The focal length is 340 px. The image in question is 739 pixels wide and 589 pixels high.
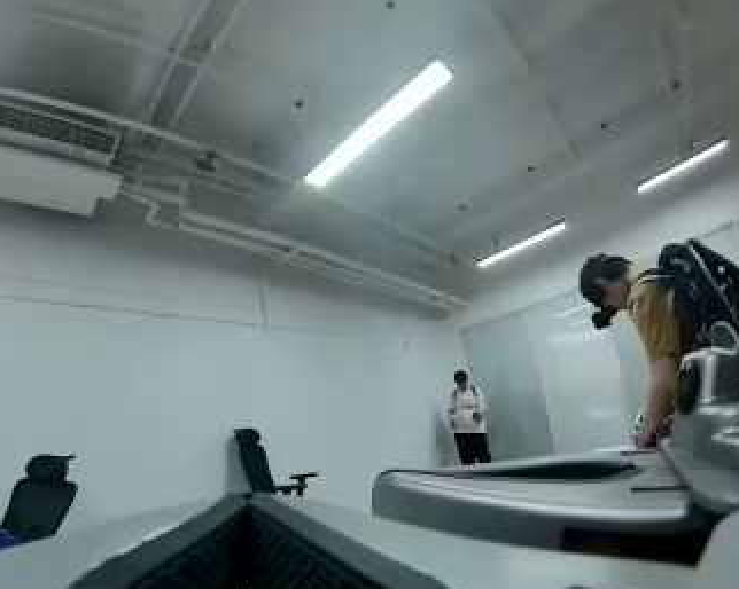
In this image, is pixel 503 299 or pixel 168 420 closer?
pixel 168 420

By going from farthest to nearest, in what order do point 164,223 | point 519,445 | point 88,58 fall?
point 519,445 → point 164,223 → point 88,58

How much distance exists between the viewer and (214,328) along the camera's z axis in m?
2.95

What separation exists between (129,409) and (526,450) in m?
5.45

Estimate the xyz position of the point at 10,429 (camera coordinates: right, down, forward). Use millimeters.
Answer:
(-2255, 885, 1335)

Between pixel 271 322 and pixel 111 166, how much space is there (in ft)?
7.06

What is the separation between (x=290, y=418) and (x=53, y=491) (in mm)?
2287

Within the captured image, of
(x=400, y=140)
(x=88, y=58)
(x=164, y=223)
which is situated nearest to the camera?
(x=88, y=58)

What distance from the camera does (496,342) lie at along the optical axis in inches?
231.11

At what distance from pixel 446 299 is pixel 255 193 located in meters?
3.56

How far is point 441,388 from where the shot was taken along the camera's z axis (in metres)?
5.74

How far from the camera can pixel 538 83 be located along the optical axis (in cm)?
341.0

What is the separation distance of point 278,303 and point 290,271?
51.4 cm

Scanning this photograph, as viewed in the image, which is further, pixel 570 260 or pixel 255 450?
pixel 570 260

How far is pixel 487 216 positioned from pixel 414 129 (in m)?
2.16

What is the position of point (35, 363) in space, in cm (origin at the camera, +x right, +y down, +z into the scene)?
(-227.1, 46.3, 163.0)

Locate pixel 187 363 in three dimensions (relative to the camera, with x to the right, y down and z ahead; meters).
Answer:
(-1.518, 0.586, 2.602)

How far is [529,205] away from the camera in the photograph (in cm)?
547.4

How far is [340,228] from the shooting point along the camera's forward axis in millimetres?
4603

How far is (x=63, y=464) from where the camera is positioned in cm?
120.9

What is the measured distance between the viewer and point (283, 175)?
2.69 metres

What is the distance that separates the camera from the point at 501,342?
5810 millimetres

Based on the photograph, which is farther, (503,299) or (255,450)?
(503,299)
